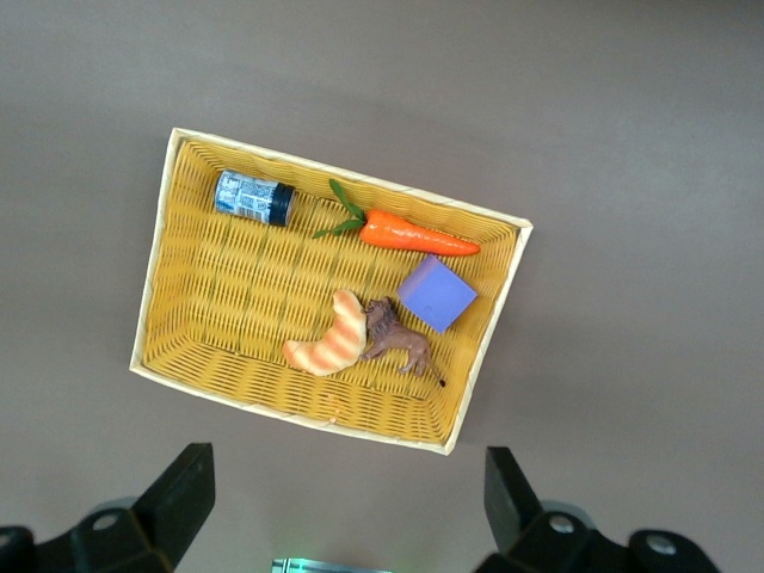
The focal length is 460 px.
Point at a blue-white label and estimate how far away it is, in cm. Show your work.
Location: (254, 197)
Opposite edges: (216, 189), (270, 202)
Size in pixels = sqrt((270 - 216)^2 + (202 - 189)^2) = 56 px
Actual size ≈ 5.9 cm
Depth = focal length * actual size / size in pixels = 460 * 5.9 / 56 = 48.5 cm
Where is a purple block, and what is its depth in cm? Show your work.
Location: (438, 293)
Opposite edges: (411, 274), (460, 316)
Size in pixels = sqrt((460 - 411)^2 + (316 - 274)^2) = 65 px
Actual size ≈ 7.5 cm
Depth = focal length * actual size / size in pixels = 460 * 7.5 / 65 = 53.1 cm
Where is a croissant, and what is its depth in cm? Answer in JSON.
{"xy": [327, 340], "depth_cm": 55.4}
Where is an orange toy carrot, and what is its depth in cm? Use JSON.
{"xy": [418, 232], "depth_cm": 52.6}
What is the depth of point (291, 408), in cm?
54.2
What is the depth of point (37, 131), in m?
0.522
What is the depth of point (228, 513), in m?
0.628
